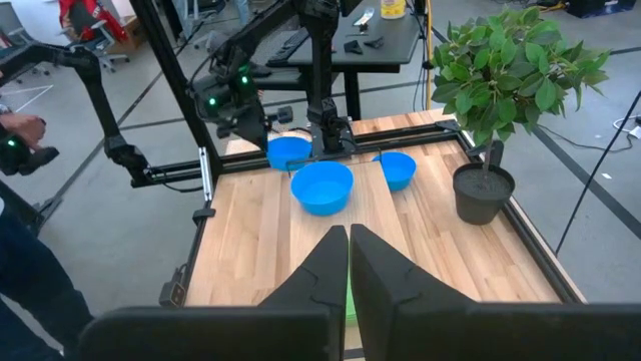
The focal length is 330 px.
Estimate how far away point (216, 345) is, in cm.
3.6
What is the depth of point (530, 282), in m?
0.61
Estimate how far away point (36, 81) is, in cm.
465.7
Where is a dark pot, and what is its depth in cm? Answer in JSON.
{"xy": [479, 202], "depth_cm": 65.8}
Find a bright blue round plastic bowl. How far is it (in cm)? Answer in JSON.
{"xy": [324, 181], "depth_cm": 64.5}
